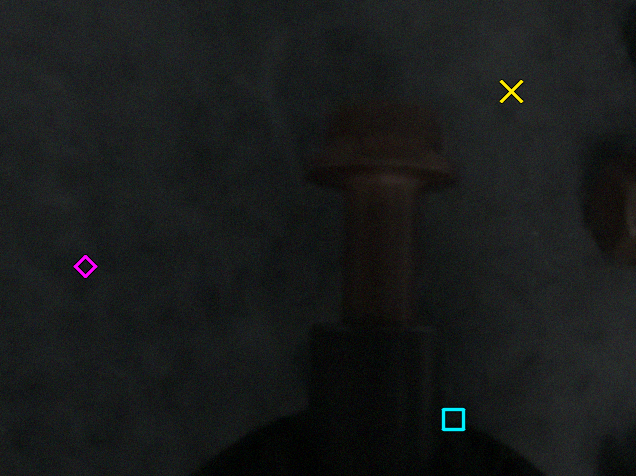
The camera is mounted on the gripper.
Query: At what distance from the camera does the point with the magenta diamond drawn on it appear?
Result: 13.2 centimeters
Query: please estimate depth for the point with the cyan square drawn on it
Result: 13.0 centimeters
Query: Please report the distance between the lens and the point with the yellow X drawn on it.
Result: 14.3 centimeters
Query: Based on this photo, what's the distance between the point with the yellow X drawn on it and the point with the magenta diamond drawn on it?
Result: 7.3 centimeters
